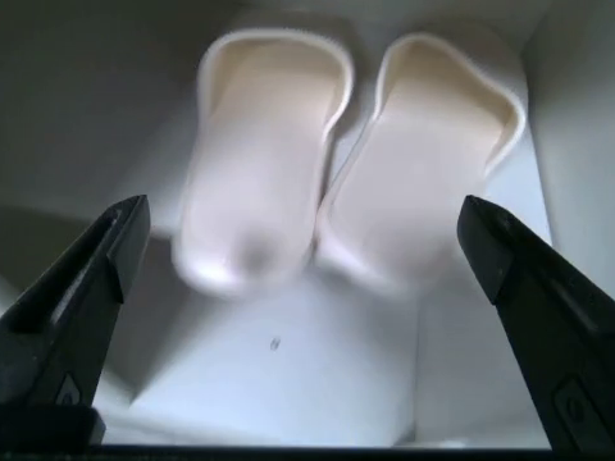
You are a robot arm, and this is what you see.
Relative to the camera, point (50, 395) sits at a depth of 7.2 centimetres.
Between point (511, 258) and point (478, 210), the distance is 1.9 centimetres.
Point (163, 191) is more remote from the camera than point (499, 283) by 12.9 centimetres.
